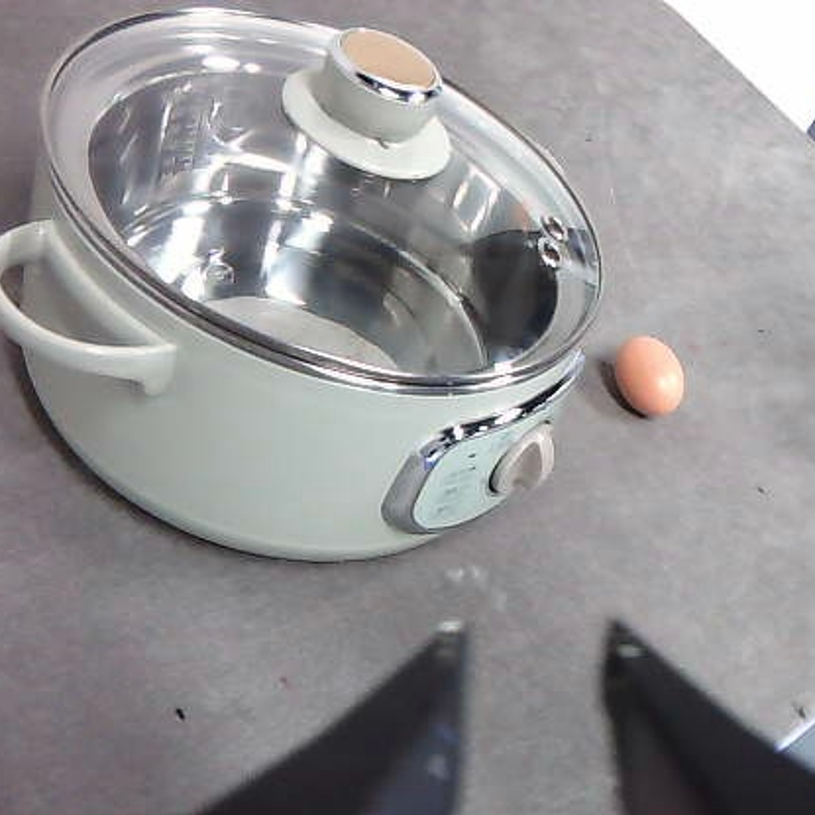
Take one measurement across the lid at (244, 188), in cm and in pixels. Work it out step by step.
True span ≈ 23.8 cm
Edge pixels: (49, 160), (593, 238)
Span in pixels = √((593 - 49)² + (238 - 160)²) = 550 px
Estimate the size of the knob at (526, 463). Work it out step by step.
True span ≈ 3.4 cm
Edge pixels: (497, 493), (550, 440)
Span in pixels = √((550 - 497)² + (493 - 440)²) = 75 px
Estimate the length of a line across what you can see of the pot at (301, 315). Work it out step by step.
True span ≈ 22.3 cm
Edge pixels: (32, 208), (578, 370)
Span in pixels = √((578 - 32)² + (370 - 208)²) = 570 px
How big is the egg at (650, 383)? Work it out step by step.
True span ≈ 5.5 cm
Edge pixels: (650, 336), (650, 415)
Span in pixels = 415 - 336 = 79 px
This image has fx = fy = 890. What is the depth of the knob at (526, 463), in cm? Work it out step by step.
Distance from the camera = focal length · true span / span in pixels = 890 · 3.4 / 75 = 40.3 cm
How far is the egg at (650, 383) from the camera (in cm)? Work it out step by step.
Distance from the camera = focal length · true span / span in pixels = 890 · 5.5 / 79 = 62.0 cm
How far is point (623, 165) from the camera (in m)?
0.81
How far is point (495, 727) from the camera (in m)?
0.41
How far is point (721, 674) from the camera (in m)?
0.48
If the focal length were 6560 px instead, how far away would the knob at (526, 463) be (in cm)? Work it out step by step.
Distance from the camera = focal length · true span / span in pixels = 6560 · 3.4 / 75 = 297.4 cm
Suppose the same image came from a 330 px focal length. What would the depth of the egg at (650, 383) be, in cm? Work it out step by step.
Distance from the camera = focal length · true span / span in pixels = 330 · 5.5 / 79 = 23.0 cm
